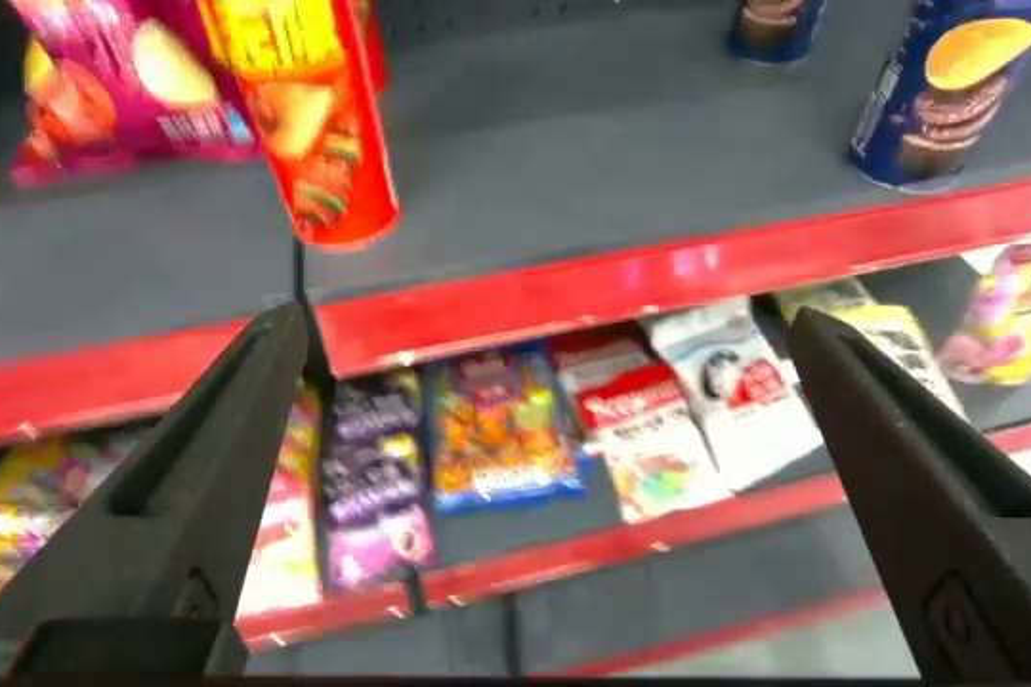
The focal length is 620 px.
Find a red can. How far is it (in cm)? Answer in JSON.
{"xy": [306, 115], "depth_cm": 28.9}
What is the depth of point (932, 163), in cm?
35.2
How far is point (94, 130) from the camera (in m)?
0.393
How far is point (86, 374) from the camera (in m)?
0.311
